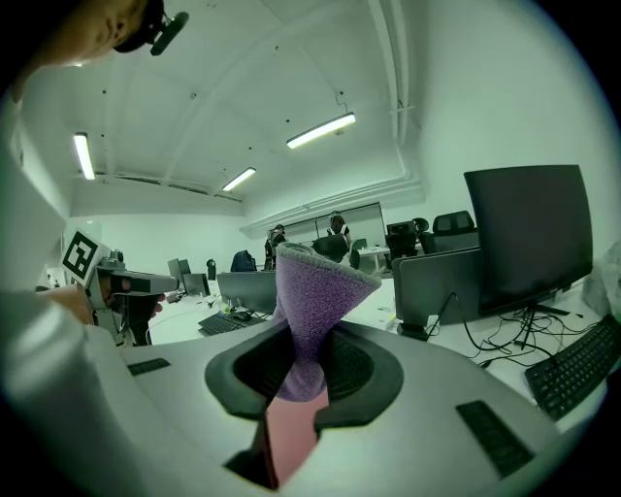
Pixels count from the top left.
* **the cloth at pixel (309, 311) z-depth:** 8 cm
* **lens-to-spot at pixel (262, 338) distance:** 7 cm
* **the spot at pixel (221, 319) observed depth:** 66 cm
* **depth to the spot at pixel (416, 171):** 235 cm
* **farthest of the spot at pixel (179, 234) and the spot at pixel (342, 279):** the spot at pixel (179, 234)
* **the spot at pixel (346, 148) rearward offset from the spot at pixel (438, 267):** 248 cm
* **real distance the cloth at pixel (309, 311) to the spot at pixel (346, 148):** 364 cm
